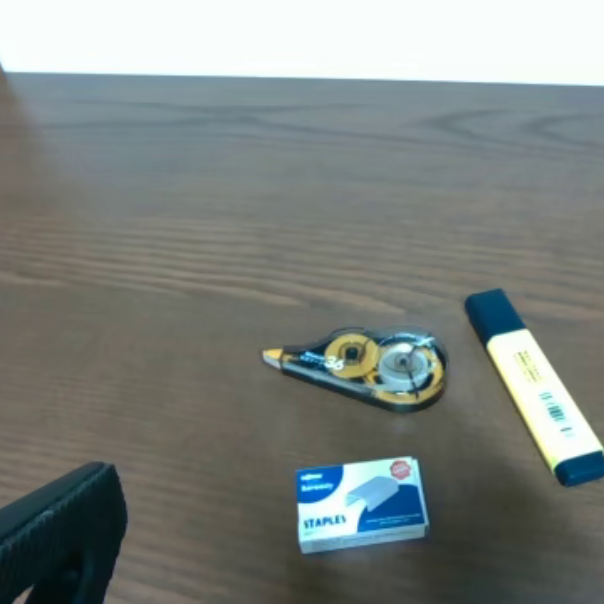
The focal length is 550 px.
- Measured only along the gripper's pointing direction, how far away from the fingertips is the yellow highlighter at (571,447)?
- 0.117 m.
- Please say if the yellow highlighter is on the left or right of the tool.
- Right.
